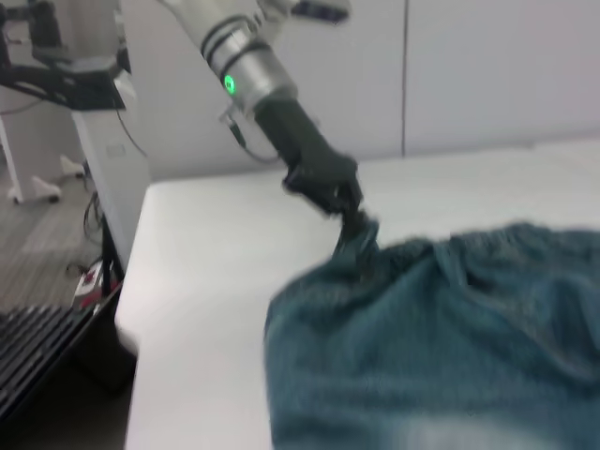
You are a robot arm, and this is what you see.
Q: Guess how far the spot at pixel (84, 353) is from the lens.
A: I'd estimate 73.0cm.
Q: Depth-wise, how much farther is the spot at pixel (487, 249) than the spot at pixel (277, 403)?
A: The gap is 15.0cm.
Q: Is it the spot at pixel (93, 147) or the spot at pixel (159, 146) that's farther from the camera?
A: The spot at pixel (93, 147) is farther.
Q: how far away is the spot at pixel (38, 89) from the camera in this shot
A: 156.2cm from the camera.
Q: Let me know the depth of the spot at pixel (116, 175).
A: Roughly 171.2cm.
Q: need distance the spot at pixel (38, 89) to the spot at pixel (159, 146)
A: I get 91.3cm.
